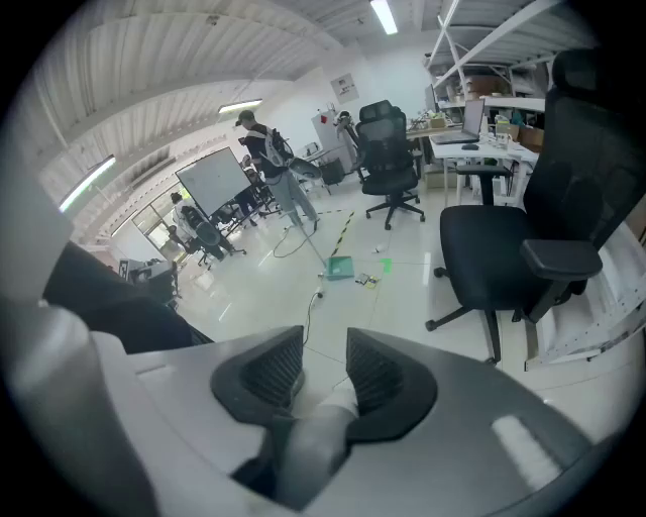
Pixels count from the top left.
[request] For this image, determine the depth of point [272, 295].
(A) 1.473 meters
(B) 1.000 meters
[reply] A
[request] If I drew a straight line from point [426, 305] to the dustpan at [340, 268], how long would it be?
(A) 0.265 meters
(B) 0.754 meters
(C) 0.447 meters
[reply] B
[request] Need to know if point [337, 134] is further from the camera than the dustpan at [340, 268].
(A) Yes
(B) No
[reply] A
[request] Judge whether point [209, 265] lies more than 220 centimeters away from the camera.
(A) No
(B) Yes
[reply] B
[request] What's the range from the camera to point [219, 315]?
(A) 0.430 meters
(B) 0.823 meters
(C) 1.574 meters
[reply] C
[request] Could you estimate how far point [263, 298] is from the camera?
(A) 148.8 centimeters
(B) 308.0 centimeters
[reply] A
